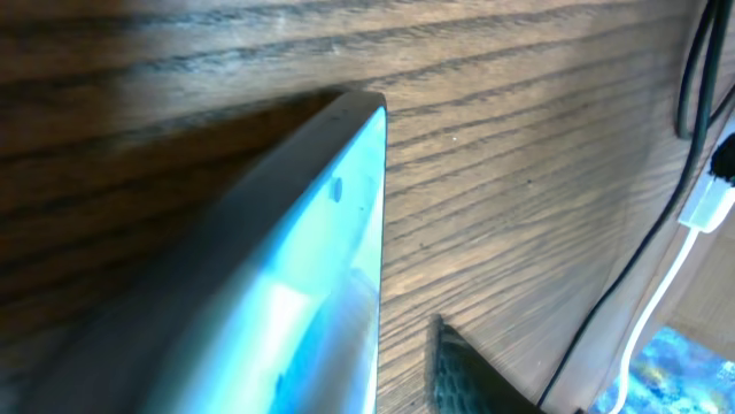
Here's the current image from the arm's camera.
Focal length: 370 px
**Question:** Give me the depth of the surface at column 51, row 297. Tell me briefly.
**Answer:** About 6.0 cm.

**Question:** So which is further, the surface at column 392, row 105 or the surface at column 510, row 327? Tell me briefly.
**Answer:** Farther: the surface at column 510, row 327

**Question:** Please tell me the depth of the surface at column 417, row 28 as seen from the camera. Answer in a sentence.
**Answer:** It's 8.2 cm away.

**Question:** What's the as-the-crow-flies distance from the surface at column 679, row 91 to the surface at column 349, row 36? Tell me briefly.
**Answer:** About 22.4 cm.

**Question:** The surface at column 652, row 357 to the surface at column 392, row 105, how far? Tell me briefly.
**Answer:** About 98.1 cm, straight-line.

